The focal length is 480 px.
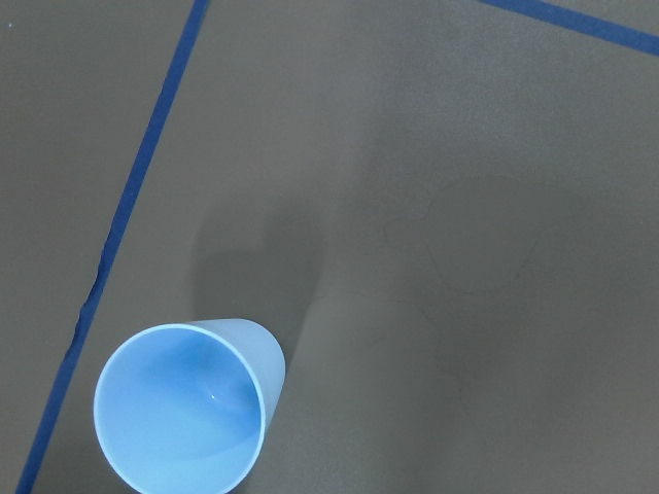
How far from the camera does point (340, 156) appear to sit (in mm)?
277

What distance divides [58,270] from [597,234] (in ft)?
1.06

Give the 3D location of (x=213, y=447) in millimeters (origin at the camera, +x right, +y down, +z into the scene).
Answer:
(-59, 103, 242)

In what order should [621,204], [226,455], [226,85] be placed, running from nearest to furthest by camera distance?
1. [226,455]
2. [621,204]
3. [226,85]

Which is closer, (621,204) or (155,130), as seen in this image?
(621,204)

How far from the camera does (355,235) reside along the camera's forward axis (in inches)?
10.85

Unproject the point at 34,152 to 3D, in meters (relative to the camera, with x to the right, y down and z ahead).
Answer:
(-0.189, -0.059, 0.303)

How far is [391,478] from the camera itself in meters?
0.27

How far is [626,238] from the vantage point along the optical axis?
0.26m

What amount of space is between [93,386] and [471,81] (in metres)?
0.29

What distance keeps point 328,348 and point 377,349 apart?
0.092 feet

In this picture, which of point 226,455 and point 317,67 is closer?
point 226,455

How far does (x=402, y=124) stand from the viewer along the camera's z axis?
0.27 metres

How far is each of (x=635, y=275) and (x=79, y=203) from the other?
32.8 cm

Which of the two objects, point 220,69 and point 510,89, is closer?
point 510,89

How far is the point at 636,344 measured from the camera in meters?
0.26

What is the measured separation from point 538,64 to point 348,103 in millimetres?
107

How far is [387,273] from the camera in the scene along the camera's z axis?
0.27 m

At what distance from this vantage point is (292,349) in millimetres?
280

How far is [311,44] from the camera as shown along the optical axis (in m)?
0.28

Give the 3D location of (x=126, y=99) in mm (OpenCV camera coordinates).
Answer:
(-126, -91, 294)

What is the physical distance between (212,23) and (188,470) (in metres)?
0.25

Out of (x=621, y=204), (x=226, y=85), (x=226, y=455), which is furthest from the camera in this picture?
(x=226, y=85)
